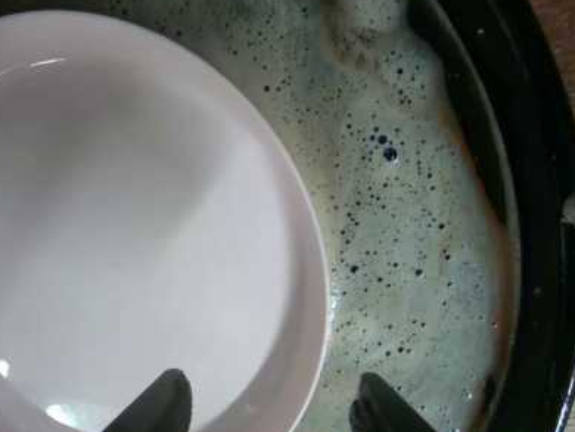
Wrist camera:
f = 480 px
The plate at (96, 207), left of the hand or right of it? left
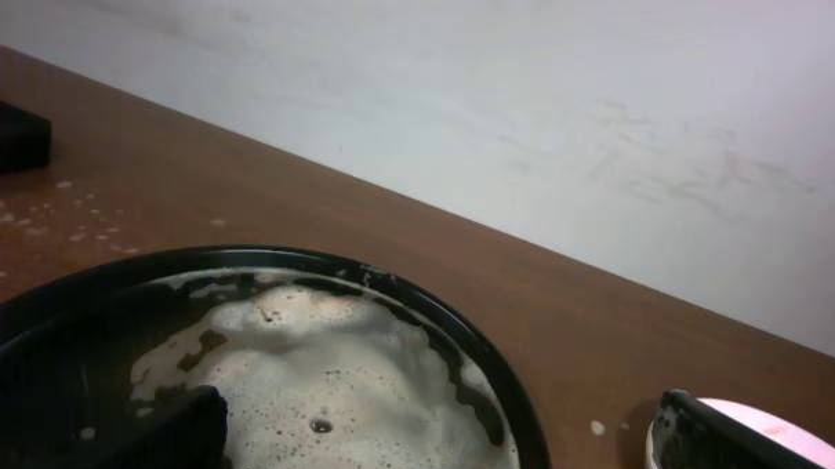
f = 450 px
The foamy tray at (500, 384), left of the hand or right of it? right
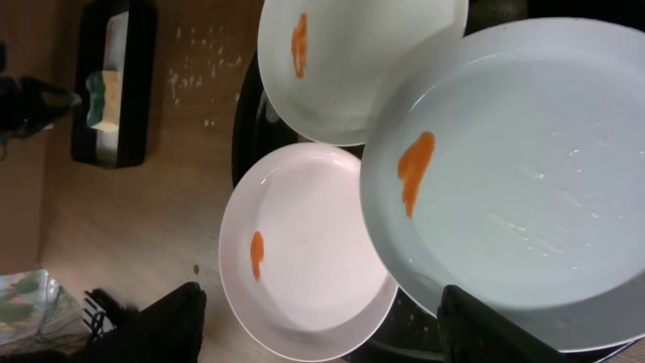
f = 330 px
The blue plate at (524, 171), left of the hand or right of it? right
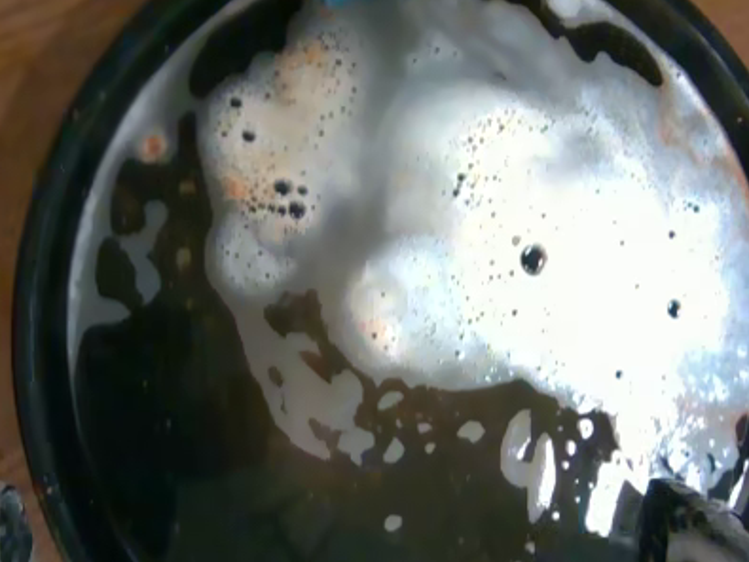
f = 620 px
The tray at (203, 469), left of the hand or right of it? left
